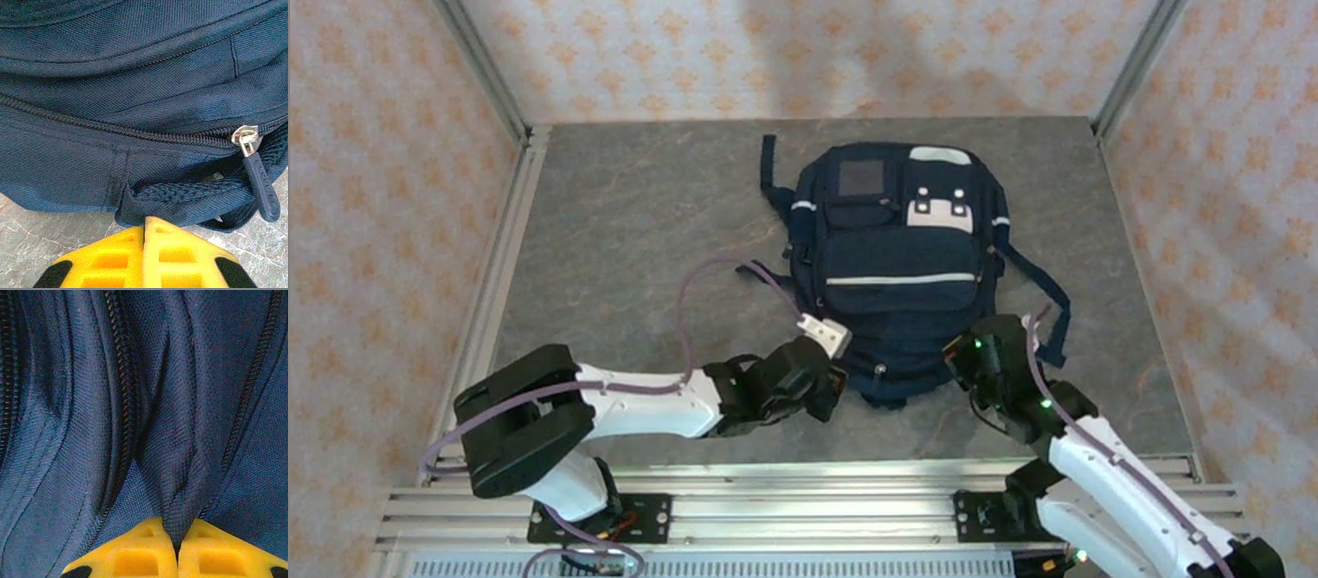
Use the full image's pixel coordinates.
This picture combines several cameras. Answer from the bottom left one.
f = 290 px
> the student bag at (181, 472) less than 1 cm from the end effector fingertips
No
